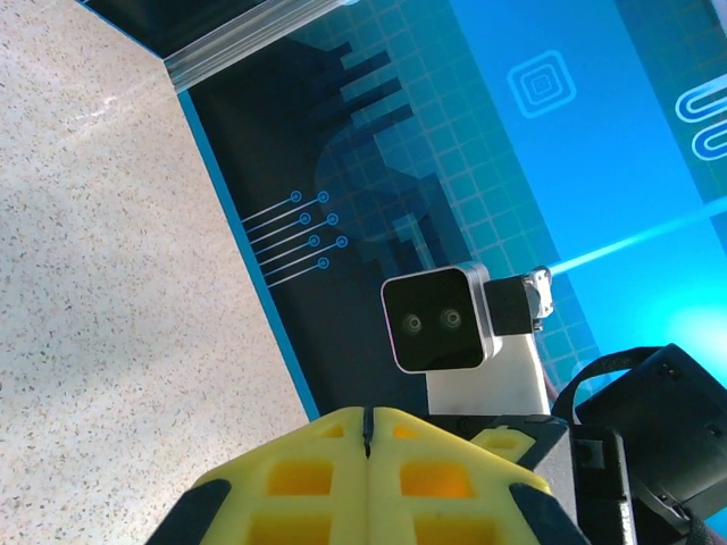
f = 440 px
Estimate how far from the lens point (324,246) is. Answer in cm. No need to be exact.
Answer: 68 cm
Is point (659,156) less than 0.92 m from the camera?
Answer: Yes
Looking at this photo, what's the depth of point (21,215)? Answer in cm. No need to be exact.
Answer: 31 cm
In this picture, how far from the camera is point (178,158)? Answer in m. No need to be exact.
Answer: 0.57 m
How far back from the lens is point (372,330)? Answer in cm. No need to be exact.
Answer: 67 cm
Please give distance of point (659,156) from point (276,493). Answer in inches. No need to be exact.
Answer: 27 in
